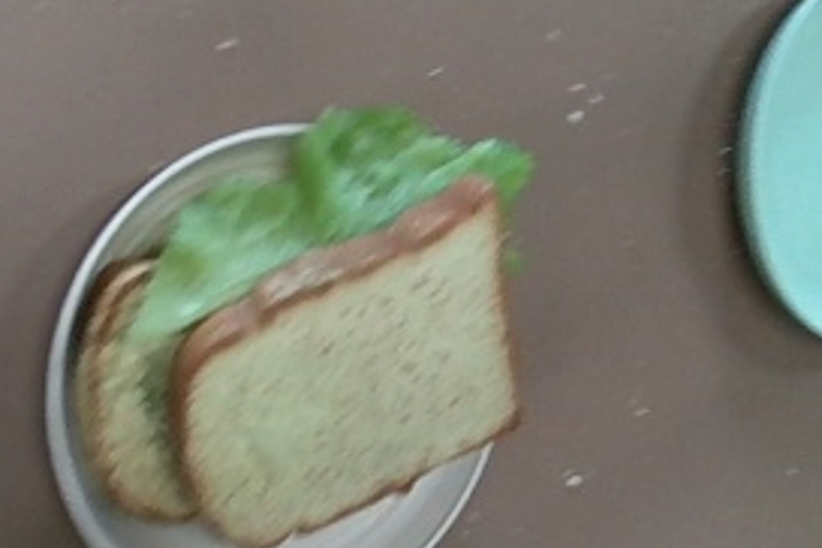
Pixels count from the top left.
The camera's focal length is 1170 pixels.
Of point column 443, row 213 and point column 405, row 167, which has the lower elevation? It's point column 405, row 167.
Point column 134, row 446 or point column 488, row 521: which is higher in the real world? It's point column 134, row 446.
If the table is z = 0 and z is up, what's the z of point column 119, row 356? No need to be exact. It's 1 in up.
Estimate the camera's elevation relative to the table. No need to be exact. The camera is at 17 in.
